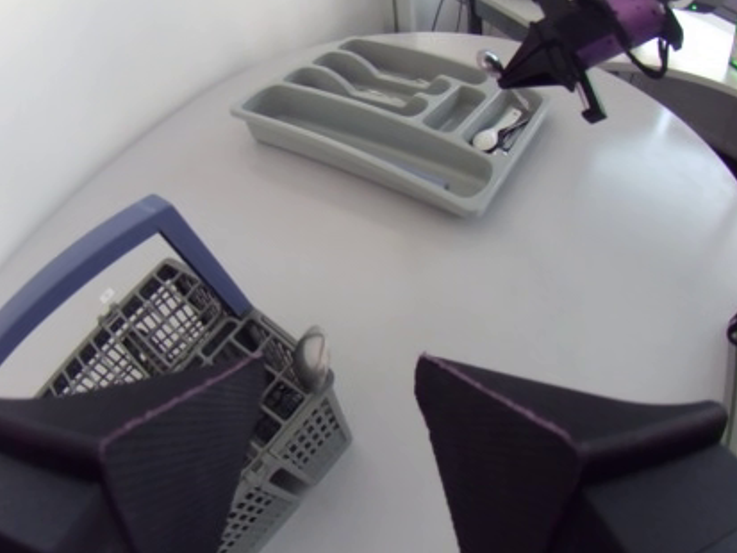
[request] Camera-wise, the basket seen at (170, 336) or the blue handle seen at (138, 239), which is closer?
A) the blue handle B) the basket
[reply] A)
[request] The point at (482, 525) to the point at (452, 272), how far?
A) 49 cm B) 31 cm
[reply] B)
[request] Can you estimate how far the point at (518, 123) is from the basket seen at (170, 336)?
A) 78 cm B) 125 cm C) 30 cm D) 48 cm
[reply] D)
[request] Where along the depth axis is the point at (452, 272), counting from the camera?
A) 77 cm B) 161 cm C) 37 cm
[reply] C)
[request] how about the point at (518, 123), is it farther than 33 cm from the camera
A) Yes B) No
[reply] A)
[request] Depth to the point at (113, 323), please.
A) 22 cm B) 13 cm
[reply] A)
